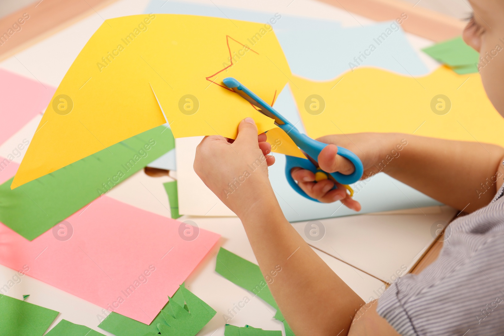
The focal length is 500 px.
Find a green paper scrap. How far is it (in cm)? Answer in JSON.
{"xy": [455, 55], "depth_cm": 61.7}
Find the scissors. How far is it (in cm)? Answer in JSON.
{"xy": [301, 143], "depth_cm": 40.1}
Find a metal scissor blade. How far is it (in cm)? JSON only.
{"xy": [252, 100], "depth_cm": 38.1}
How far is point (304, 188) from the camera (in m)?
0.44
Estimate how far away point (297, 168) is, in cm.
43.8
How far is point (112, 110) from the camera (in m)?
0.34
